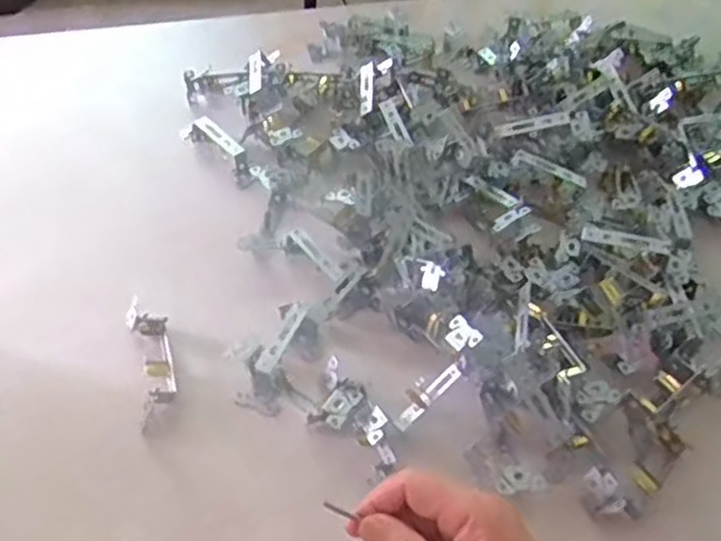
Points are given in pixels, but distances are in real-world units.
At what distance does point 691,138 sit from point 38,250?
24.84 inches

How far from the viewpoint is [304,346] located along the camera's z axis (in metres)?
0.57

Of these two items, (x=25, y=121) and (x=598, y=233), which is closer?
(x=598, y=233)

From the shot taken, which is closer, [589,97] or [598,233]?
[598,233]

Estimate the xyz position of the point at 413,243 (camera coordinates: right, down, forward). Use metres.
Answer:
(0.045, -0.023, 0.614)

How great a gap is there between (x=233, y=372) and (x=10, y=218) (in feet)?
0.95

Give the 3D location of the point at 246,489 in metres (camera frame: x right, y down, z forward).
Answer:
(-0.078, 0.151, 0.502)

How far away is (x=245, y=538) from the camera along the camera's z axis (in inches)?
18.77

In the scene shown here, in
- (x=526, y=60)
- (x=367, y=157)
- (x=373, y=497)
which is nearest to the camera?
(x=373, y=497)

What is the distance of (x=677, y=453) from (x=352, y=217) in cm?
31.1

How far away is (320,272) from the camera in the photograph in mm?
621

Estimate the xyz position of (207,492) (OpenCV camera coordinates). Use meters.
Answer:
(-0.104, 0.151, 0.498)

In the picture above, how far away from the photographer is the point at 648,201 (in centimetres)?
67.0

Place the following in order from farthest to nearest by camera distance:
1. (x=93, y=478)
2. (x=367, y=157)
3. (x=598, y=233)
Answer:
1. (x=367, y=157)
2. (x=598, y=233)
3. (x=93, y=478)

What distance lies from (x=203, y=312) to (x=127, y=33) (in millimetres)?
450

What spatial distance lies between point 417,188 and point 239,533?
32.8cm

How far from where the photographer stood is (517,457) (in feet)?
1.73

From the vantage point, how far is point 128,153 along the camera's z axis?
74.3 centimetres

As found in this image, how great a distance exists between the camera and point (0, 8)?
2.42 metres

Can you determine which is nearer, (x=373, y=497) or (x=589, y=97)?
(x=373, y=497)

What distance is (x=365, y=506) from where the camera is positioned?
43.3 centimetres

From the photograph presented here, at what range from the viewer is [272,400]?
542 millimetres

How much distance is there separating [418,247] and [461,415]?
147 mm
